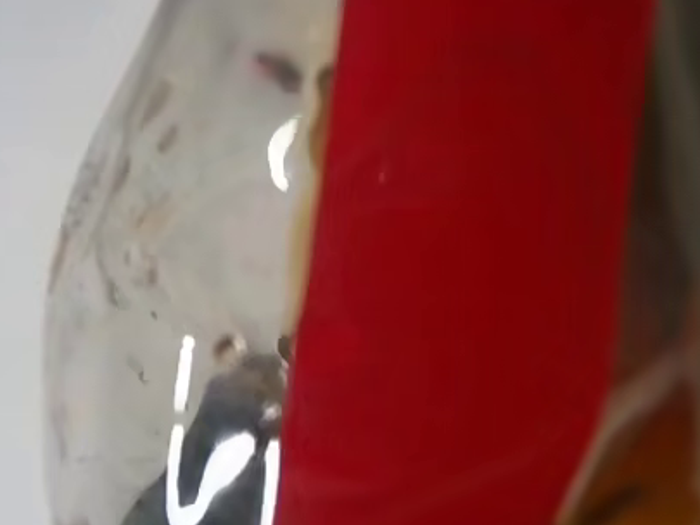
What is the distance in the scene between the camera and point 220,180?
8.03 inches

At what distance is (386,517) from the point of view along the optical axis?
0.360 feet

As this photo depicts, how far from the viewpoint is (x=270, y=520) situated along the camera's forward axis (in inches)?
3.28

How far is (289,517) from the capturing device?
0.091 metres

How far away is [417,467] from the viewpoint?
139mm

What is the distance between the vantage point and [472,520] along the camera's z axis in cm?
11.6

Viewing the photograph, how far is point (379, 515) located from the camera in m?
0.110
